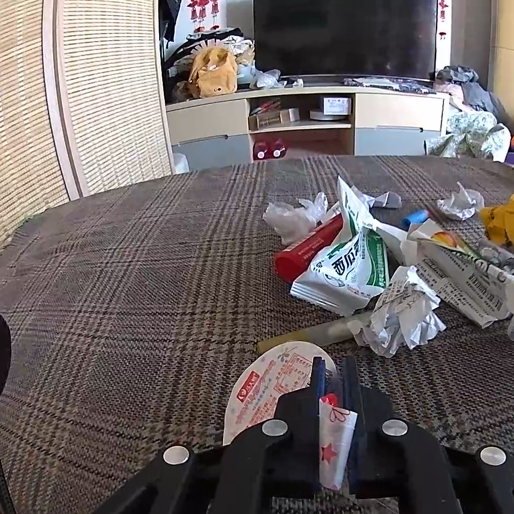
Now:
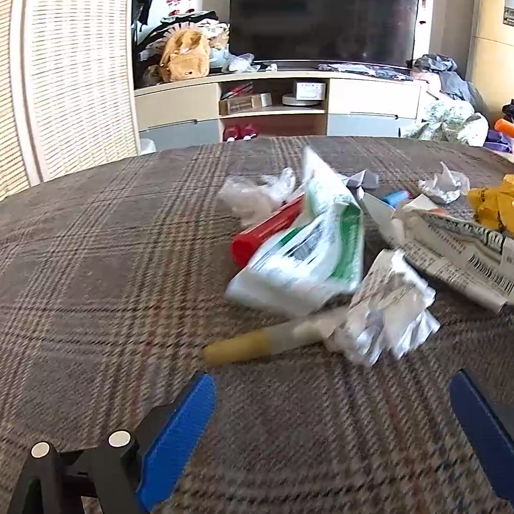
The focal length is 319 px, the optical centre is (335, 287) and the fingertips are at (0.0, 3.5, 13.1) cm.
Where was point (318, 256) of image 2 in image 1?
[355, 268]
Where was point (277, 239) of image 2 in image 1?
[326, 252]
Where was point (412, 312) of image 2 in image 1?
[421, 314]
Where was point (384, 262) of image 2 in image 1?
[400, 276]
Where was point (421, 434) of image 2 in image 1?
[428, 414]
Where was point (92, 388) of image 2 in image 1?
[156, 377]
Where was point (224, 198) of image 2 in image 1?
[266, 219]
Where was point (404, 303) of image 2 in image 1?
[415, 308]
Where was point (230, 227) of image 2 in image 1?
[272, 244]
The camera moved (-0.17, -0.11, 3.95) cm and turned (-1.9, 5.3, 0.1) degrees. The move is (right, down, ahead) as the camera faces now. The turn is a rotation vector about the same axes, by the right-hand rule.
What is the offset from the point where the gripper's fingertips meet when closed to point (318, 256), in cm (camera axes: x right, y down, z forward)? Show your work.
Match in image 1: (355, 268)
Lens distortion: small
Without the rotation = (355, 268) rotated by (1.9, -5.3, -0.1) degrees = (325, 257)
Disparity in x = 325 − 318 = 7 px, too small to triangulate
Depth ≈ 16.9 cm
Right of the camera = (x − centre x) × depth / focal length = (318 − 335) × 16.9 / 319 = -0.9 cm
Down from the camera = (y − centre y) × depth / focal length = (256 − 287) × 16.9 / 319 = -1.6 cm
From the fingertips = (right, down, depth) − fingertips = (-0.9, -1.6, 16.9) − (0.0, 3.5, 13.1) = (-0.9, -5.1, 3.8) cm
Between the fingers? no
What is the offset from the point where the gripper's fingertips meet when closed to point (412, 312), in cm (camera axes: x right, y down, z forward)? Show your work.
Match in image 1: (421, 314)
Lens distortion: too large to triangulate
Depth ≈ 12.7 cm
Right of the camera = (x − centre x) × depth / focal length = (412 − 335) × 12.7 / 319 = 3.1 cm
Down from the camera = (y − centre y) × depth / focal length = (312 − 287) × 12.7 / 319 = 1.0 cm
From the fingertips = (right, down, depth) − fingertips = (3.1, 1.0, 12.7) − (0.0, 3.5, 13.1) = (3.1, -2.5, -0.4) cm
Between the fingers? no
